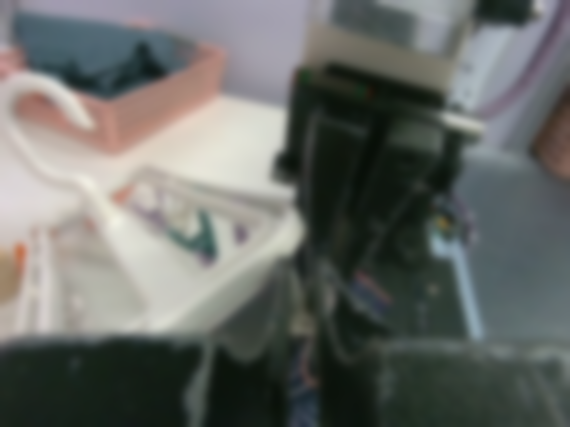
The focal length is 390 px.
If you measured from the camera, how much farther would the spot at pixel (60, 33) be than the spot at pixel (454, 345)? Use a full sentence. The range offset of the spot at pixel (60, 33) beyond the spot at pixel (454, 345) is 0.547 metres.
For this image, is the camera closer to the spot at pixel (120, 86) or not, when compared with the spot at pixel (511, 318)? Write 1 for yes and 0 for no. 0
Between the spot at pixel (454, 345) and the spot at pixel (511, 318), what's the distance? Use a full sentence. As the crow flies, the spot at pixel (454, 345) to the spot at pixel (511, 318) is 0.472 metres.
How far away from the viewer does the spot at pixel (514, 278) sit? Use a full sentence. The spot at pixel (514, 278) has a depth from the camera of 0.472 metres.
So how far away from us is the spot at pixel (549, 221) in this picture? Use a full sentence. The camera depth at the spot at pixel (549, 221) is 0.581 metres.
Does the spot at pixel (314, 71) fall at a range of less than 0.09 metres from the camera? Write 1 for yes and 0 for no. 0
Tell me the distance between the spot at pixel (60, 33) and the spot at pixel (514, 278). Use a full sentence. A string stretched from the spot at pixel (60, 33) to the spot at pixel (514, 278) would measure 0.720 metres.
